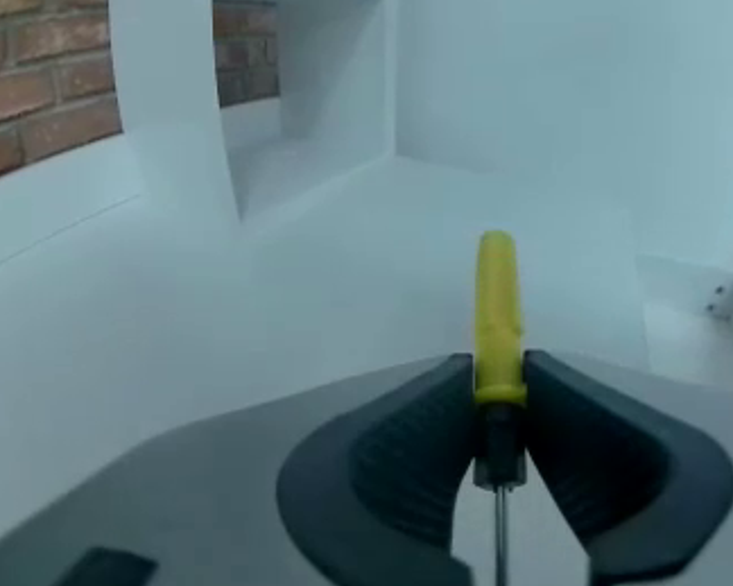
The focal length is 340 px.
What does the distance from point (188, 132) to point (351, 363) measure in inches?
8.84

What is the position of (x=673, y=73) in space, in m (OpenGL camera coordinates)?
(0.535, 0.384, -0.355)

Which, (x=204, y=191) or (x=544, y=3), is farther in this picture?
(x=544, y=3)

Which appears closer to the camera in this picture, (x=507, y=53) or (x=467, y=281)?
(x=467, y=281)

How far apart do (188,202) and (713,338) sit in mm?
592

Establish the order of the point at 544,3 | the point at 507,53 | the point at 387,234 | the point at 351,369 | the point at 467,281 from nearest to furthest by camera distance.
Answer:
the point at 351,369 < the point at 467,281 < the point at 387,234 < the point at 544,3 < the point at 507,53

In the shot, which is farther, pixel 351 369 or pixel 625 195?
pixel 625 195

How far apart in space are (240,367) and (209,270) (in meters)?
0.110

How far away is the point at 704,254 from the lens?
1.679 feet

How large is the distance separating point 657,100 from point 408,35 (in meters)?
0.565

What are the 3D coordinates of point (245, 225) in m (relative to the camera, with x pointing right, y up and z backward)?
(-0.118, 0.061, -0.342)

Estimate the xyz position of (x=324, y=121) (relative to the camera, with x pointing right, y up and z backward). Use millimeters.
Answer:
(-80, 264, -516)

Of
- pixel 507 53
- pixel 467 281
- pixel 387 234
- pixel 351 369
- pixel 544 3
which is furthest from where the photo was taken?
pixel 507 53

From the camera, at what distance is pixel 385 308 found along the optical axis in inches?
10.20

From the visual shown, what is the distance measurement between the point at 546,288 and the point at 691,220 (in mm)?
592

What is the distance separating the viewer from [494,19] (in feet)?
1.636

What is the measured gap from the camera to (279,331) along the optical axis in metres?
0.255

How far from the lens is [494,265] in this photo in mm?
123

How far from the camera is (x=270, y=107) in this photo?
0.543 metres

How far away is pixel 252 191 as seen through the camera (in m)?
0.395

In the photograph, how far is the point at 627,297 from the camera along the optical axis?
0.226 meters

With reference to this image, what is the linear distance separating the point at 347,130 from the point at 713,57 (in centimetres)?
68.6

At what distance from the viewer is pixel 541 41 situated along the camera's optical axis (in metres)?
0.472
